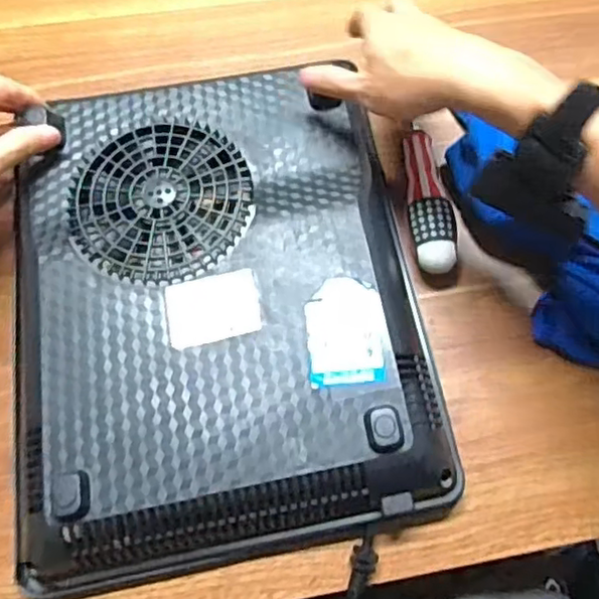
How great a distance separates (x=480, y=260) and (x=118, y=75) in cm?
32.9

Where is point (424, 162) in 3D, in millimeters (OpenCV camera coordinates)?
(95, -104, 474)

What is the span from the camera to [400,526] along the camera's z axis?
1.402ft

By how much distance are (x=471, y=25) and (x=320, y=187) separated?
0.818 feet

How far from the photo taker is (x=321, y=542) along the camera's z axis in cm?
41.8

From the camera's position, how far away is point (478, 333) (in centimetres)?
46.1

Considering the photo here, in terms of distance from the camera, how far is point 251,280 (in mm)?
417

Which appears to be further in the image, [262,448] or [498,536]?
[498,536]

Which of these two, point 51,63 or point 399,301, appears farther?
point 51,63

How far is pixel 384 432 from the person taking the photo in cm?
37.4

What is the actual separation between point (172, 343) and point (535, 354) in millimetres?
250

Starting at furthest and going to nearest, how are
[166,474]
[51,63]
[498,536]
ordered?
[51,63] → [498,536] → [166,474]

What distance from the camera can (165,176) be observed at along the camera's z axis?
442 millimetres

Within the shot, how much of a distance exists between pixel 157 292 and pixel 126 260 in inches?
1.25

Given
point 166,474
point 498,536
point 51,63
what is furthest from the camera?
point 51,63

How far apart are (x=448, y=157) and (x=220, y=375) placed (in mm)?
242

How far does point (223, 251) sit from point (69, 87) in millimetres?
213

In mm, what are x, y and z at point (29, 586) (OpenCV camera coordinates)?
(-161, 170, 423)

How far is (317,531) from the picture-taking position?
40.9 cm

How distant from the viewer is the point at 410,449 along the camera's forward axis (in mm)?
379

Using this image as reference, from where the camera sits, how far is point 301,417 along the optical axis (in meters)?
0.390

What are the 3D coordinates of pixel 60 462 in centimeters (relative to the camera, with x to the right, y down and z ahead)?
(-13.5, 9.1, 39.1)
